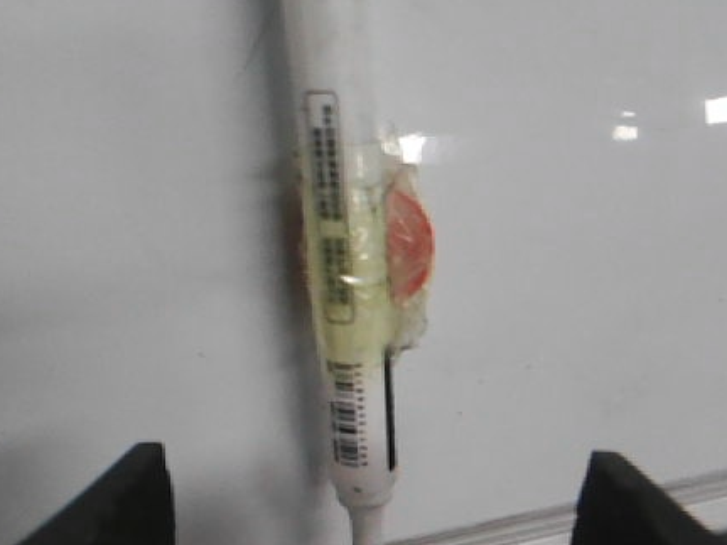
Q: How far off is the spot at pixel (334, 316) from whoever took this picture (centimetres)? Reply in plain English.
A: The spot at pixel (334, 316) is at a depth of 16.5 centimetres.
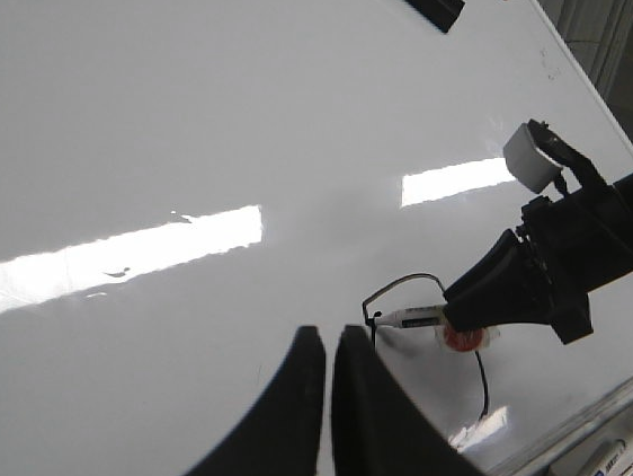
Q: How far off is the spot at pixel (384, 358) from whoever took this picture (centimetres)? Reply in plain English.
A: The spot at pixel (384, 358) is at a depth of 43.4 centimetres.
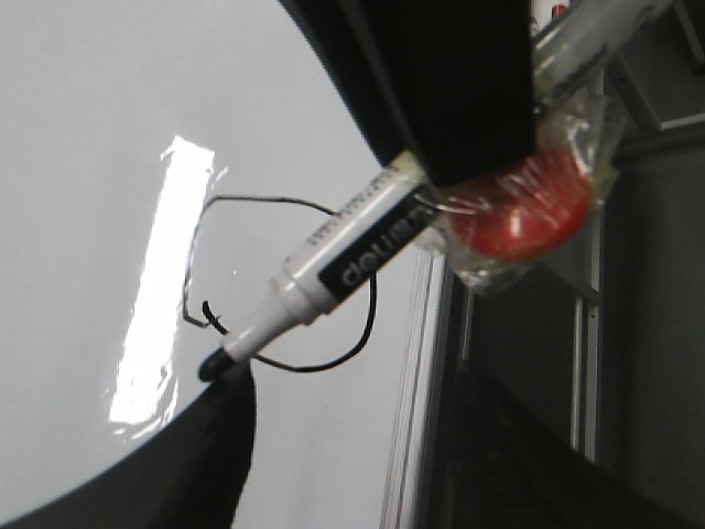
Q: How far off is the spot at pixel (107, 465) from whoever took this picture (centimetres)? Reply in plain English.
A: The spot at pixel (107, 465) is at a depth of 33.5 centimetres.
